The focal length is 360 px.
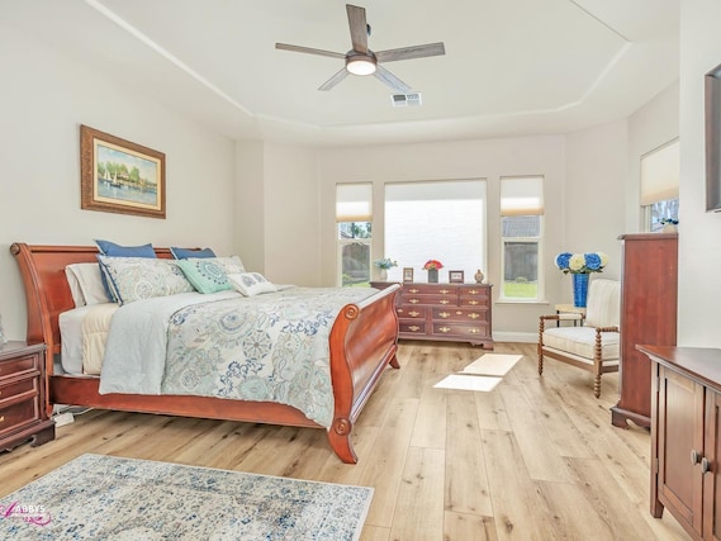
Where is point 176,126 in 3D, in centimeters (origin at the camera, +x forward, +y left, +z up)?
(422, 209, 165)

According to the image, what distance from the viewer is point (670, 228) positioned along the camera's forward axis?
2309 mm

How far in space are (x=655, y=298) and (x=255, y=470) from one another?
8.83 ft

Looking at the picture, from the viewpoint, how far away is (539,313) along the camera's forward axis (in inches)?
194

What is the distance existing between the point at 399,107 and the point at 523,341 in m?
3.49

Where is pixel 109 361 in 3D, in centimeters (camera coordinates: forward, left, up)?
(247, 166, -60)

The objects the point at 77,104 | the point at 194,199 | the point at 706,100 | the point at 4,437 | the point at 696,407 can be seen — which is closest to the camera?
the point at 696,407

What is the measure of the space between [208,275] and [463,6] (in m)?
2.98

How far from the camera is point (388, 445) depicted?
226 centimetres

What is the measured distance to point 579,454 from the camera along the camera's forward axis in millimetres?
2094

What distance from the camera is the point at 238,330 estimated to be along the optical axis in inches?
89.4

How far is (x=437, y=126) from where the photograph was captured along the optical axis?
4549 mm

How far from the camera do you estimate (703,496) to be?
1210mm

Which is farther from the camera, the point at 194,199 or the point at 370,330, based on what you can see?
the point at 194,199

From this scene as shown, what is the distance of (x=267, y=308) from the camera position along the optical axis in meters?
2.38

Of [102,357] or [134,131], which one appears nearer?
[102,357]

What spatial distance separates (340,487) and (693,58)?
278 cm

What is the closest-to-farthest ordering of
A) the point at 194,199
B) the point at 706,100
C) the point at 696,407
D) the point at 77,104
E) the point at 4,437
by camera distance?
the point at 696,407
the point at 706,100
the point at 4,437
the point at 77,104
the point at 194,199

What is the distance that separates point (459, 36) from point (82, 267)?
3.43 meters

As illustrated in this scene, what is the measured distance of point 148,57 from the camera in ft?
10.2

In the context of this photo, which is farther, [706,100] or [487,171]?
[487,171]

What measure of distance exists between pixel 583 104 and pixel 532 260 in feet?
6.63

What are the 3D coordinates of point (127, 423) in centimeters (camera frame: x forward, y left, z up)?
(268, 168, -111)
